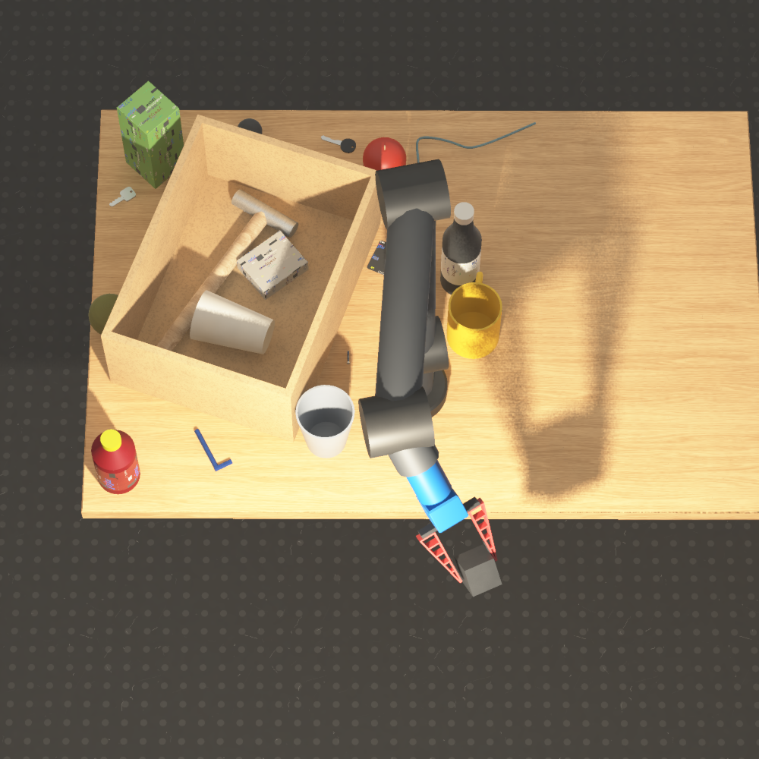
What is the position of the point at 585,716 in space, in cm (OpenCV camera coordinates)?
(36.0, 58.8, 466.9)

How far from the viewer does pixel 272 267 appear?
4.17 metres

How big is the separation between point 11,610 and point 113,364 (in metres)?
0.85

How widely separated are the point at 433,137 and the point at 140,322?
0.57 metres

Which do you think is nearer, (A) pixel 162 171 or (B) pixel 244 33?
(A) pixel 162 171

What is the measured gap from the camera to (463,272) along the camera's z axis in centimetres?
410.4

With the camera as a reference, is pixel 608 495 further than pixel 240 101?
No

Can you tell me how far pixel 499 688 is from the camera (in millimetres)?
4689

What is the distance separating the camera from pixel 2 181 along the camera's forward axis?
5.10m

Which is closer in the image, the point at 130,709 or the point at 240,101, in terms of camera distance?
the point at 130,709

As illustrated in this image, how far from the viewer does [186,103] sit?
5.17 meters

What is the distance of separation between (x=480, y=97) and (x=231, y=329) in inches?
49.76

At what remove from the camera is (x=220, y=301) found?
4.09 meters

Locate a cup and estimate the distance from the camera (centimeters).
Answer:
[230, 325], 408.0 centimeters

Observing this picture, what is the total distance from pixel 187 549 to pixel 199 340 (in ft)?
2.54

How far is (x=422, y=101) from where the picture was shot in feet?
16.96

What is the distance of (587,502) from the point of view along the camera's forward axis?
404.2cm

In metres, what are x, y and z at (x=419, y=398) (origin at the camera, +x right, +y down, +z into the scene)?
(0.053, 0.026, 3.535)
